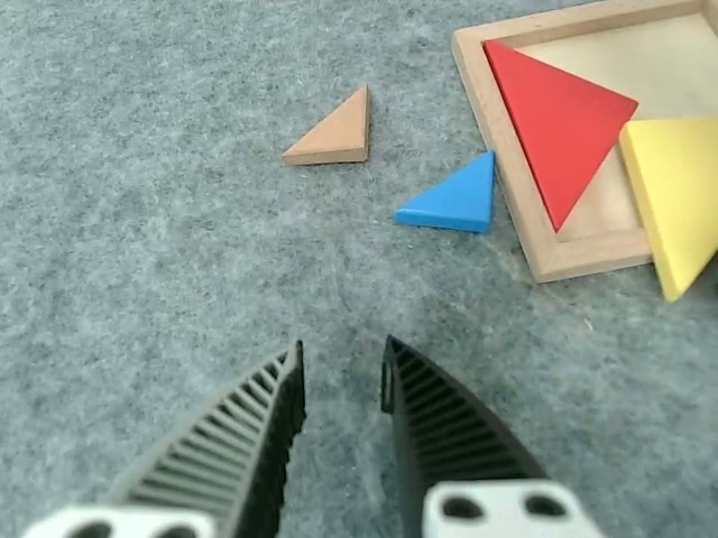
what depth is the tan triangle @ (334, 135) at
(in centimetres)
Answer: 20 cm
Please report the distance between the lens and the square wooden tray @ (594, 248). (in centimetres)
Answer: 18 cm
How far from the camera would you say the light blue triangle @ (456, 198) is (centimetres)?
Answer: 19 cm
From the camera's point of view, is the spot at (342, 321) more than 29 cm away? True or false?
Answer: false
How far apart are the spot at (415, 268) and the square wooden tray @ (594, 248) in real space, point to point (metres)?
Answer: 0.06 m
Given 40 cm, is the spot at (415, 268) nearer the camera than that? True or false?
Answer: true
